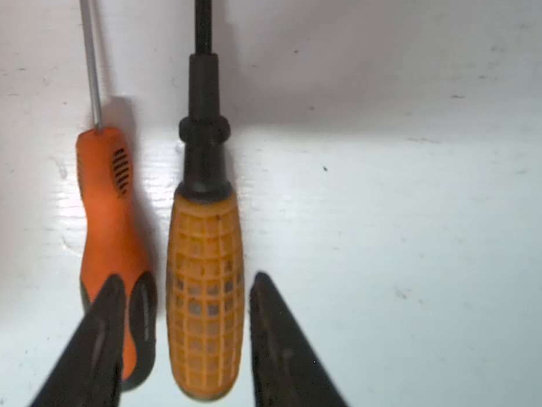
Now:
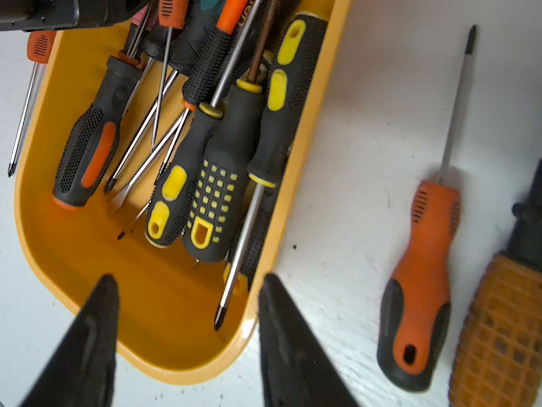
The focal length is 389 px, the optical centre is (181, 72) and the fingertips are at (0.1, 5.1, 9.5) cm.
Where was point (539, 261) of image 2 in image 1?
[211, 188]
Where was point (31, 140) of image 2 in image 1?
out of view
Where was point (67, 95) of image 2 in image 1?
out of view
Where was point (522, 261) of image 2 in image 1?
[196, 197]
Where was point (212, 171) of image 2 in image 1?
out of view
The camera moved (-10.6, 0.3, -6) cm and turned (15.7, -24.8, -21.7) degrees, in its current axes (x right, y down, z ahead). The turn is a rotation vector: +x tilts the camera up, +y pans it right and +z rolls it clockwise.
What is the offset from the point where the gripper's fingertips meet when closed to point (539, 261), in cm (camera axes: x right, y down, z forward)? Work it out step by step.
Same point in image 1: (211, 188)
Lens distortion: small
With the camera's turn undone = (211, 188) rotated by (-15.7, 24.8, 21.7) degrees = (328, 381)
Disparity in x = 328 - 539 = -211 px
Pixels from centre = 328 - 181 = 147 px
Depth = (focal length * move right - pixels from centre * move ahead) / disparity = (389 * (-10.6) - 147 * (-6)) / (-211) = (-4123.4 - (-882)) / (-211) = -3241.4 / (-211) = 15.4 cm
Right of the camera ~ 14.2 cm
Down from the camera ~ 7.0 cm
Offset = (right, down, depth) - fingertips = (14.2, 7.0, 15.4) - (0.1, 5.1, 9.5) = (14.1, 1.9, 5.9) cm
Between the fingers? no
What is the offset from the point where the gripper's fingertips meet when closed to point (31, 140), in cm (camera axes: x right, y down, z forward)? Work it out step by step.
Same point in image 1: out of view, so can't triangulate
Depth by eye ~ 24.3 cm
Right of the camera ~ -9.4 cm
Down from the camera ~ 4.0 cm
Offset = (right, down, depth) - fingertips = (-9.4, 4.0, 24.3) - (0.1, 5.1, 9.5) = (-9.5, -1.1, 14.8) cm
Between the fingers? no
